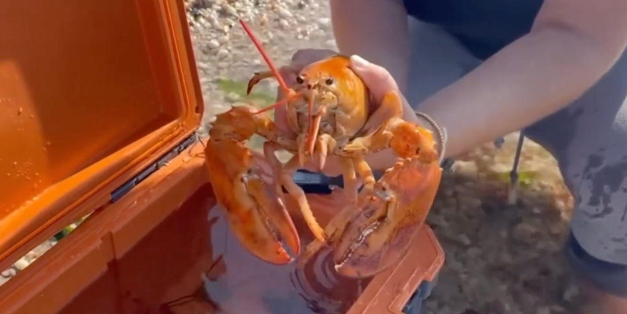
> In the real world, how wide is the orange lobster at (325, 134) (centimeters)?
about 24.0 centimeters
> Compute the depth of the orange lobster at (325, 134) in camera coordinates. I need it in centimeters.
about 114.1 centimeters
